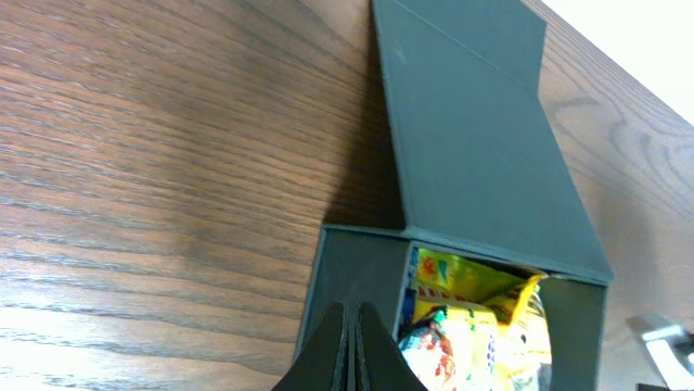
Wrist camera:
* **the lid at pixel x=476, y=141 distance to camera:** 22.9 cm
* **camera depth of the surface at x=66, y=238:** 15.6 cm
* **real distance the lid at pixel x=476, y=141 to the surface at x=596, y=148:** 27.2 cm
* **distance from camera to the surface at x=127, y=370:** 16.8 cm
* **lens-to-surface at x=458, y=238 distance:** 17.7 cm
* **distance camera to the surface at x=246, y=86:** 19.8 cm
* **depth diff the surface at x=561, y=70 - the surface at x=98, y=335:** 20.6 cm
